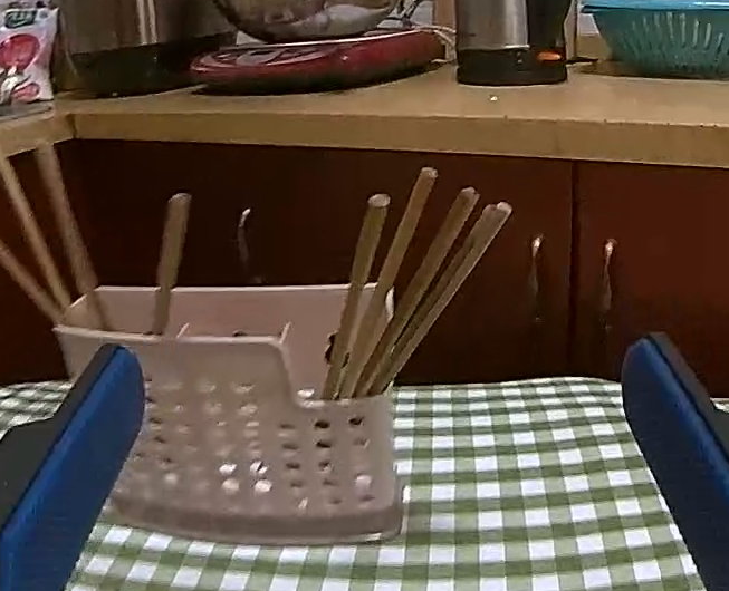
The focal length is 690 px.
Depth check: which is nearer the camera, the spot at x=294, y=156 or the spot at x=721, y=112?
The spot at x=721, y=112.

How much distance lies between the spot at x=496, y=64 and the spot at x=210, y=120, point to point?
~363 mm.

Please verify whether the lens is less than 1200 mm from the spot at x=496, y=64.
Yes.

